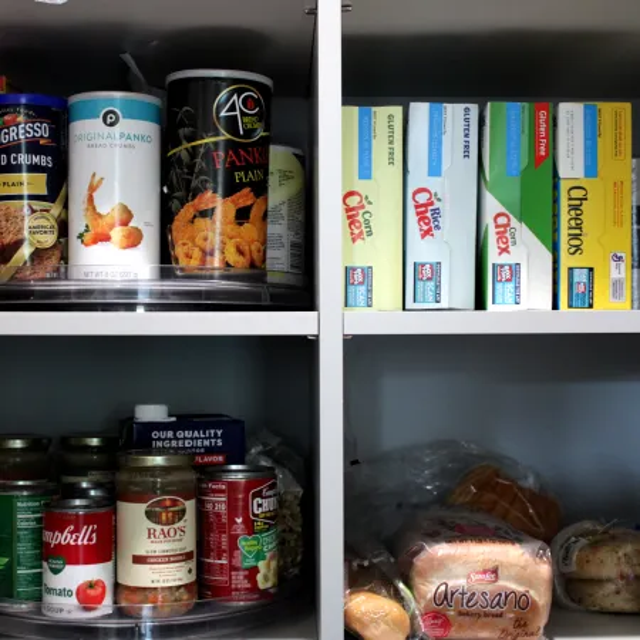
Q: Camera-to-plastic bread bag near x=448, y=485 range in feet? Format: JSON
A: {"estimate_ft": 5.2}
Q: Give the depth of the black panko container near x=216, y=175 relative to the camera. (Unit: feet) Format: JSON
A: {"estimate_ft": 4.3}
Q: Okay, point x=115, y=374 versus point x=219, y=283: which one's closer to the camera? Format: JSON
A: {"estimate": "point x=219, y=283"}
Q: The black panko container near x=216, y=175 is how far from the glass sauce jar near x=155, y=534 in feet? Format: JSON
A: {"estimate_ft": 1.0}
